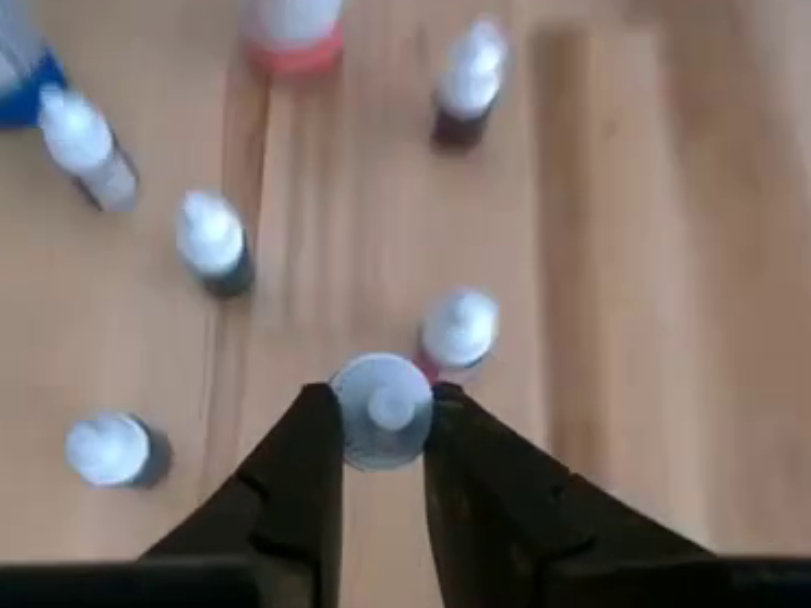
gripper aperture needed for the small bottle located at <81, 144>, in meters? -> 0.017 meters wide.
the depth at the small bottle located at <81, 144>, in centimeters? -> Its depth is about 19.5 centimeters.
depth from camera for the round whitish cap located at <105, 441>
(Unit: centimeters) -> The round whitish cap located at <105, 441> sits about 16.3 centimeters away.
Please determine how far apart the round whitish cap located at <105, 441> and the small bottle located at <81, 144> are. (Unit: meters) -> roughly 0.084 meters
